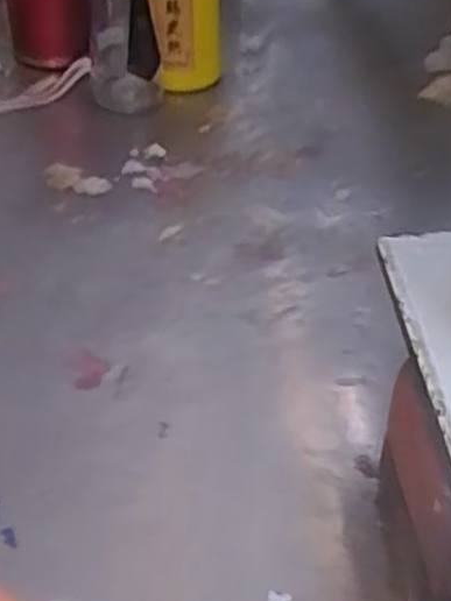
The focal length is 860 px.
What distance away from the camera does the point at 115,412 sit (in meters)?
0.550

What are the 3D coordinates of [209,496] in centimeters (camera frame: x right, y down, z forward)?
(-1.0, 11.5, 49.7)

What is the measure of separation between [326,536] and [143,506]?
10.7 centimetres

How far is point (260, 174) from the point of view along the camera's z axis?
2.542 feet

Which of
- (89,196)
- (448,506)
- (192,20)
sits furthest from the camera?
(192,20)

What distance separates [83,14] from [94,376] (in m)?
0.398

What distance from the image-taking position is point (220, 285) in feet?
2.157

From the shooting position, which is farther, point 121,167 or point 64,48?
point 64,48

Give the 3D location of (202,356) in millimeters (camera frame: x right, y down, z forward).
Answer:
(-16, 39, 594)

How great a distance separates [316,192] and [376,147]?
0.334 feet

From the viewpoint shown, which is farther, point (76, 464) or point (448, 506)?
point (76, 464)

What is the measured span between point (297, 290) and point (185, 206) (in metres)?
0.130

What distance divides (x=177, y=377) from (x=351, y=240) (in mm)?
206

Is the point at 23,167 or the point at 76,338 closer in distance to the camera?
the point at 76,338

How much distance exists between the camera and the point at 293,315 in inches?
25.13

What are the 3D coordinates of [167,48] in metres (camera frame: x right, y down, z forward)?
(-0.052, -0.228, 0.842)

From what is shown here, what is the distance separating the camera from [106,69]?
845 mm

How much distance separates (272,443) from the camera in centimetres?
53.4

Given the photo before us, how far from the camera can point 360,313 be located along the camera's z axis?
638 mm

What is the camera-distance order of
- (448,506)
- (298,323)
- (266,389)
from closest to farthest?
(448,506) → (266,389) → (298,323)

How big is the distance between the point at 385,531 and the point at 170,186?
1.231 ft

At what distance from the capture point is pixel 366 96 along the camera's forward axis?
2.972ft

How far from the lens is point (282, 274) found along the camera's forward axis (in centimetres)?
67.0
